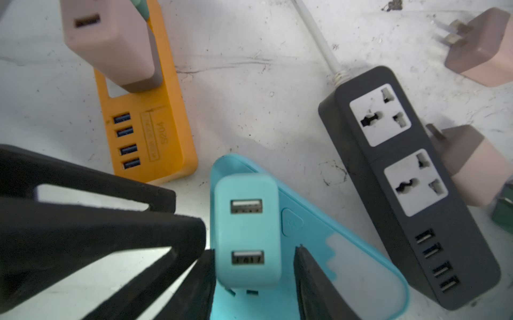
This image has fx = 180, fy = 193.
**Does sliding the orange power strip at (166, 139) across to the pink plug at (111, 41) bring it closer to the camera or take it farther from the camera?**
closer

**Is it the teal plug at (247, 232) or the light-blue power strip at (346, 263) that is closer to the gripper's fingertips?**
teal plug

**If the orange power strip at (166, 139) were slid to the pink plug at (111, 41), which way would it move in the image, down or up?**
up

**Relative to the black power strip at (389, 180), is the teal plug at (247, 232) up or down in the image?**
down

